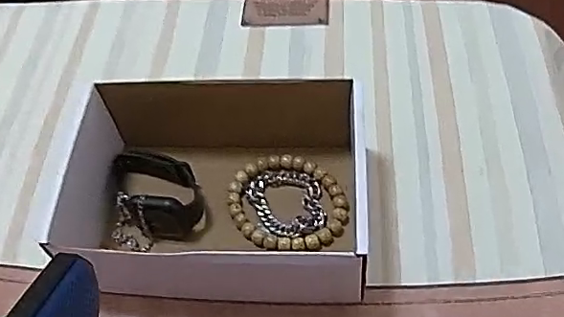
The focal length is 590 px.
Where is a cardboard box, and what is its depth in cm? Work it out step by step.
Pixel: (220, 124)
Opposite edges: (205, 81), (205, 299)
Size in pixels = 299 - 81 = 218 px
Physical size ≈ 13.7 cm
Depth = focal length · physical size / size in pixels = 590 · 13.7 / 218 = 37.1 cm
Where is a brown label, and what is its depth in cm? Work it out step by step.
Pixel: (262, 12)
Opposite edges: (242, 12), (328, 12)
Size in pixels = 328 - 242 = 86 px
Physical size ≈ 7.6 cm
Depth = focal length · physical size / size in pixels = 590 · 7.6 / 86 = 52.1 cm
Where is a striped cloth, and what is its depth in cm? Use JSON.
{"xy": [476, 94], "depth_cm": 44.9}
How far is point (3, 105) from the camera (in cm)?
44.9
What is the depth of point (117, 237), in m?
0.37
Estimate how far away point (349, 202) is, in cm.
38.7
